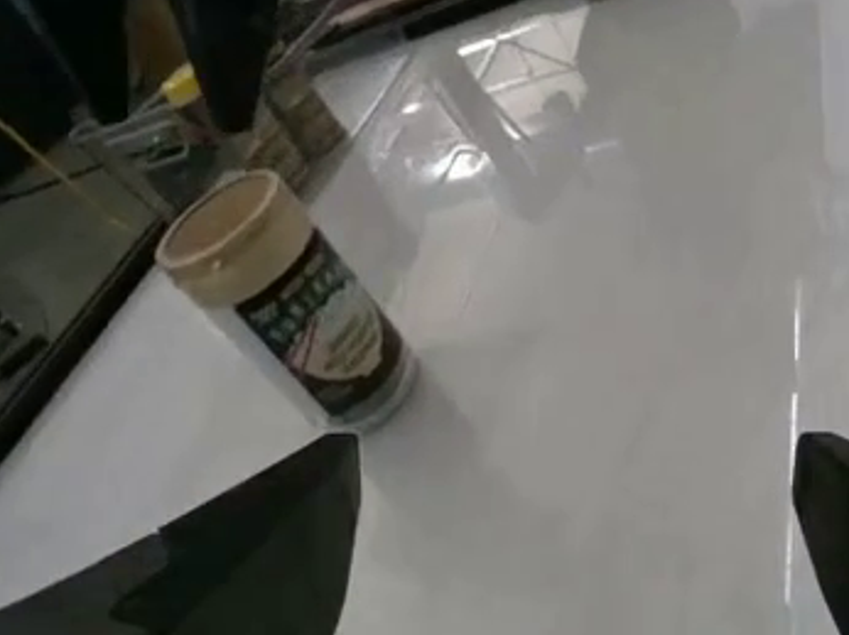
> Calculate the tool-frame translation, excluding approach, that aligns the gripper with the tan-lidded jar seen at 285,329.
Left: 98 millimeters, down: 53 millimeters
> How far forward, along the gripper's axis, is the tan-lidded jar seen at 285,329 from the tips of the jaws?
Approximately 198 millimeters
